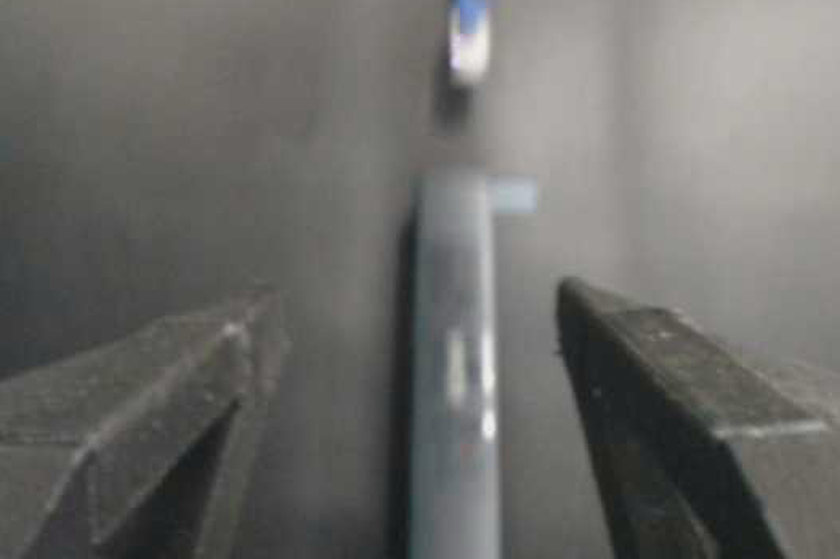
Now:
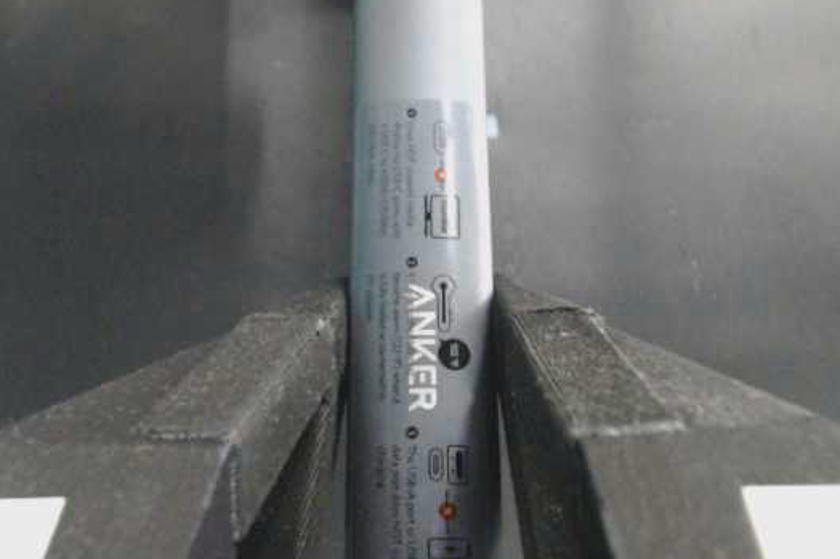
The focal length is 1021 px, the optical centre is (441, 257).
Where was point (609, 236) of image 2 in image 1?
[627, 296]
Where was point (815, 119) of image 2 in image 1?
[788, 213]
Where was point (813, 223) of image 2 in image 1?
[792, 291]
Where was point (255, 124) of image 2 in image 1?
[347, 199]
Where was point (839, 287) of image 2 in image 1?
[816, 340]
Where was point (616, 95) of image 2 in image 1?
[629, 192]
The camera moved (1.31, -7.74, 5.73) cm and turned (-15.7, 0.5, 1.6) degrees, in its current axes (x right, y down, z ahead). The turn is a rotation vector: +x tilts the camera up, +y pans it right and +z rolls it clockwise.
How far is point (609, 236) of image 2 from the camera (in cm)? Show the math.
Match in image 1: (627, 296)
Lens distortion: small
Without the rotation = (627, 296) rotated by (15.7, -0.5, -1.6) degrees = (620, 7)
Shift in y = 7 − 236 = -229 px
Pixels from centre = 7 − 257 = -250 px
Depth = (focal length × move down − pixels from centre × move ahead) ÷ shift = (1021 × (-7.74) − (-250) × 5.73) ÷ (-229) = (-7902.54 − (-1432.5)) ÷ (-229) = -6470.04 ÷ (-229) = 28.3 cm
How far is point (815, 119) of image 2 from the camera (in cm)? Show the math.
Match in image 1: (788, 213)
Lens distortion: small
Without the rotation = (788, 213) rotated by (15.7, -0.5, -1.6) degrees = (791, -88)
Shift in y = -88 − 119 = -207 px
Pixels from centre = -88 − 257 = -345 px
Depth = (focal length × move down − pixels from centre × move ahead) ÷ shift = (1021 × (-7.74) − (-345) × 5.73) ÷ (-207) = (-7902.54 − (-1976.85)) ÷ (-207) = -5925.69 ÷ (-207) = 28.6 cm
